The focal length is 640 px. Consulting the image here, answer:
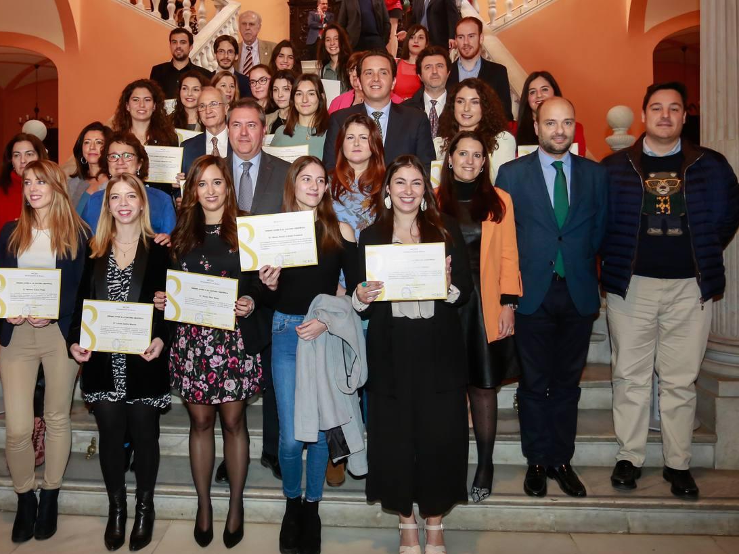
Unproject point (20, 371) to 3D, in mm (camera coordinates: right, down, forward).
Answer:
(-1816, 493, 3279)

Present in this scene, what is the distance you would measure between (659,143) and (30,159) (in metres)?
3.77

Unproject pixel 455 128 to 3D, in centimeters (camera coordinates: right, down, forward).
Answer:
(54, -95, 412)

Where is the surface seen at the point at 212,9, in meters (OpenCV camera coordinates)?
(-2.57, -4.39, 10.41)

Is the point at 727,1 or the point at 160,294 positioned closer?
the point at 160,294

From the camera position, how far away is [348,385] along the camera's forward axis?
10.4ft

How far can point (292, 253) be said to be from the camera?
2.96m

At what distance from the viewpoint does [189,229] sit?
10.4 feet

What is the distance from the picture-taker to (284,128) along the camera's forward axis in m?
4.52

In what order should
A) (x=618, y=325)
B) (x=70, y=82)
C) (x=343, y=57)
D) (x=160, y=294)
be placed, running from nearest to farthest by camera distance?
(x=160, y=294), (x=618, y=325), (x=343, y=57), (x=70, y=82)

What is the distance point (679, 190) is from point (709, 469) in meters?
1.72

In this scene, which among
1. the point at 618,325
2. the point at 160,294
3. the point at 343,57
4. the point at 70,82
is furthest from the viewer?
the point at 70,82

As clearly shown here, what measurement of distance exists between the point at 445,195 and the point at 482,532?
183 cm

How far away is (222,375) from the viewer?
3133 millimetres

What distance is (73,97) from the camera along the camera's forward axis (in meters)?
9.53

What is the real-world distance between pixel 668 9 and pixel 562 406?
26.2 feet

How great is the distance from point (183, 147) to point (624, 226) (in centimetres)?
280

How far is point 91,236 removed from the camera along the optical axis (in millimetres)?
3509

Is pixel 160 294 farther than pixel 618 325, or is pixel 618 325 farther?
pixel 618 325

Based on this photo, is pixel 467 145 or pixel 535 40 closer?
pixel 467 145

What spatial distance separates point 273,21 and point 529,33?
6189 millimetres

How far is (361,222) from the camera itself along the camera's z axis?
135 inches

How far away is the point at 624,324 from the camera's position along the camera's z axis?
12.1ft
